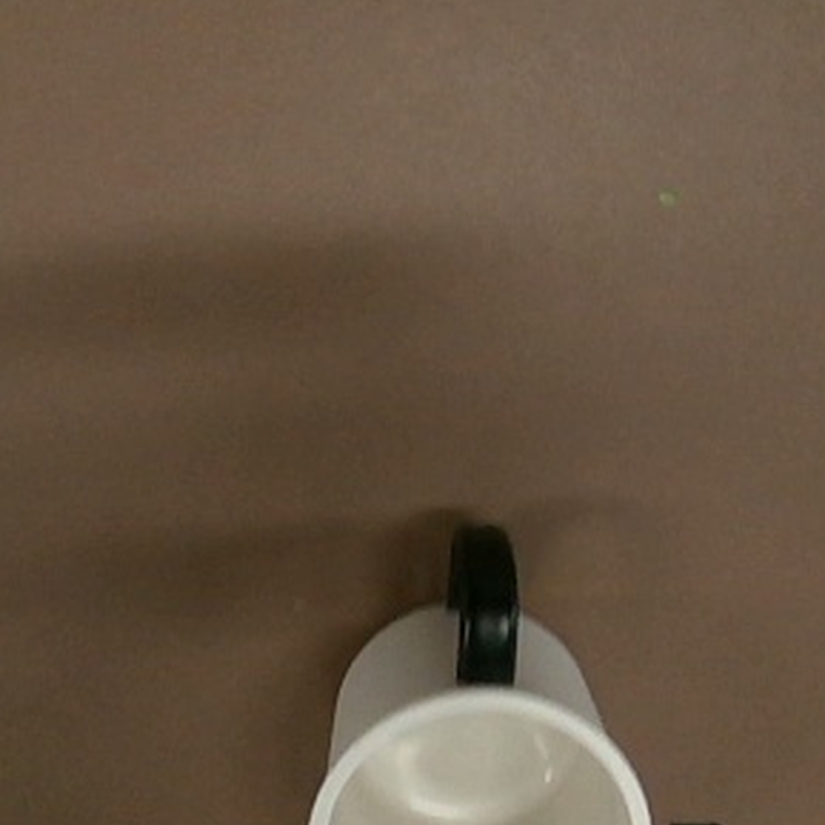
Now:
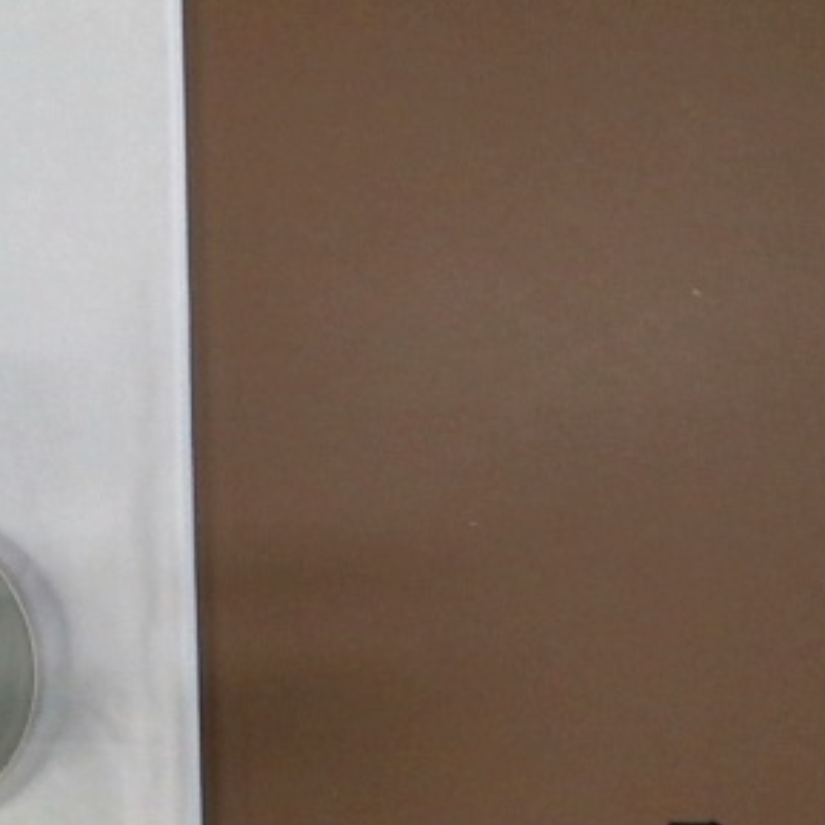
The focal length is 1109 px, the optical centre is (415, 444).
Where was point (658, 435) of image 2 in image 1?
[591, 452]
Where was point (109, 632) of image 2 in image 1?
out of view
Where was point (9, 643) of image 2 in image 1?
out of view
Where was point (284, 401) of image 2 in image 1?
out of view
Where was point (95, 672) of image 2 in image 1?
out of view
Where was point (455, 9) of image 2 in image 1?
out of view
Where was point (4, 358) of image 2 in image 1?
out of view
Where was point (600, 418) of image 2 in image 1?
[493, 428]
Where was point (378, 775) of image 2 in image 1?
out of view
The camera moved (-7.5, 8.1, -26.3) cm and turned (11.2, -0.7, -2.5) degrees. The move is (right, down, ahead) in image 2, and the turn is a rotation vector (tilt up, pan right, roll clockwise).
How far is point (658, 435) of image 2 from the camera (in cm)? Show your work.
In image 1: (591, 452)
Lens distortion: small
Corrected for the turn = (591, 452) rotated by (-11.2, 0.7, 2.5) degrees = (604, 680)
Parallax in y = 680 − 435 = 245 px
Pixels from centre = 680 − 444 = 236 px
Depth = (focal length × move down − pixels from centre × move ahead) / parallax = (1109 × 8.1 − 236 × (-26.3)) / 245 = (8982.9 − (-6206.8)) / 245 = 15189.7 / 245 = 62.0 cm
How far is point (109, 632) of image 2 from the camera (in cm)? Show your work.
In image 1: out of view, so can't triangulate
Estimated depth ≈ 62.2 cm
